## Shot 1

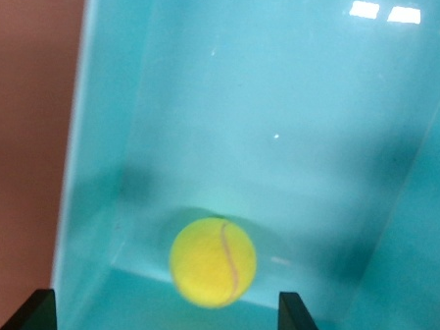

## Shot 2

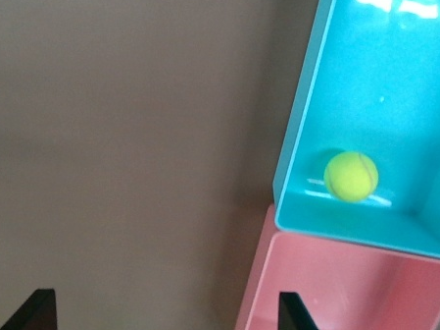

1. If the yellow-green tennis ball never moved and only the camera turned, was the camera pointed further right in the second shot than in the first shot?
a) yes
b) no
b) no
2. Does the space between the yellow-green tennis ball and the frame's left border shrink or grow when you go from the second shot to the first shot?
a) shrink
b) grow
a) shrink
